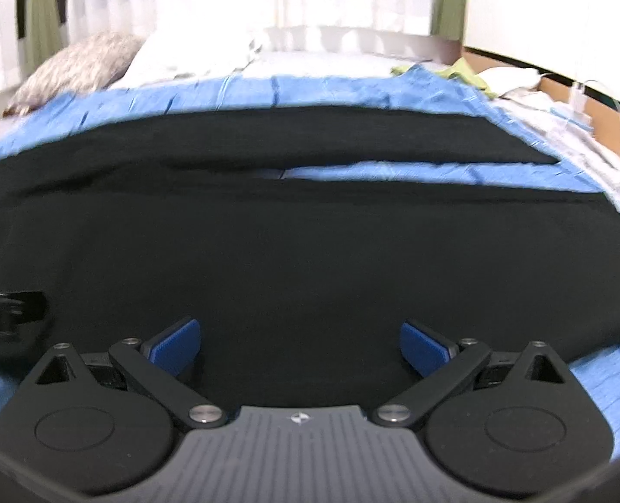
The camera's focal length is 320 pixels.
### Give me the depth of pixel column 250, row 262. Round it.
0.20 m.

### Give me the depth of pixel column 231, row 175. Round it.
0.28 m.

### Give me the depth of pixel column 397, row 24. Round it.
1.36 m.

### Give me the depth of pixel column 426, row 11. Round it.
1.30 m.

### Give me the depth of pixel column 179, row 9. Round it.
1.21 m.

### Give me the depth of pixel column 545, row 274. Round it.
0.20 m.

